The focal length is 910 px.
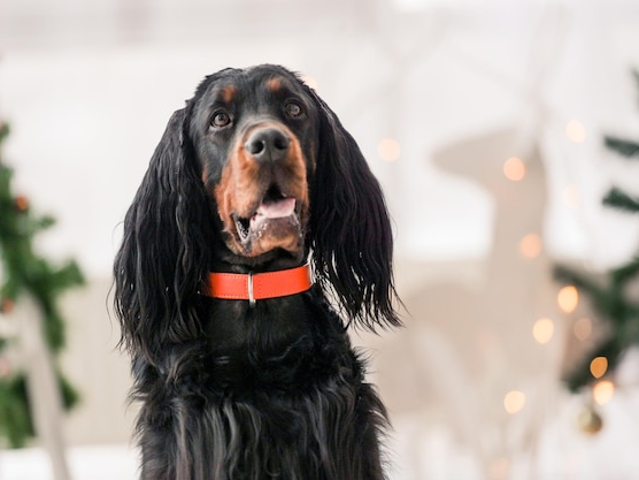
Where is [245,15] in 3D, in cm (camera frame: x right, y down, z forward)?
(-29, -89, 360)

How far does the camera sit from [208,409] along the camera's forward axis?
1273 millimetres

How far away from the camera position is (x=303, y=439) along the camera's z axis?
1.27m

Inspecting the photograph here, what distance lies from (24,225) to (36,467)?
3.85 ft

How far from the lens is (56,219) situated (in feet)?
10.1

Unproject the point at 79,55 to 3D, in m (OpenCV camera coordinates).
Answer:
(-0.96, -0.74, 3.63)

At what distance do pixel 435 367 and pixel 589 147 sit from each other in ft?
3.56

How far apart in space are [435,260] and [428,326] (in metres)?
0.27

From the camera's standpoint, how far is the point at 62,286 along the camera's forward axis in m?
3.08

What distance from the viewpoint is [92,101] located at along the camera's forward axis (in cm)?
364

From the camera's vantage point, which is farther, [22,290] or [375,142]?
[375,142]

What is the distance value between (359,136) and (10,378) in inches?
61.7

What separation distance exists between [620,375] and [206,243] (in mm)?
2446

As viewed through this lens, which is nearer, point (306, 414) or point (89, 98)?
point (306, 414)

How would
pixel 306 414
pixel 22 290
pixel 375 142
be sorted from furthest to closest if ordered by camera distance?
pixel 375 142 → pixel 22 290 → pixel 306 414

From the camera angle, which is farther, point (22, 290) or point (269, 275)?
point (22, 290)

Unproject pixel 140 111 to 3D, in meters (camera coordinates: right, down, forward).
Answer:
(-0.71, -0.51, 3.63)

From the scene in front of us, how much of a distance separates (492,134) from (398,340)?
906mm

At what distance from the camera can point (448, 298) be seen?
12.1ft

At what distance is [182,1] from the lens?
361cm

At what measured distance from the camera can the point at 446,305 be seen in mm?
3665

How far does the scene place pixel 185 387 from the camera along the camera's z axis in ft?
4.22

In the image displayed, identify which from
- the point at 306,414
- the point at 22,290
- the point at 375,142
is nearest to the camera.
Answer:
the point at 306,414
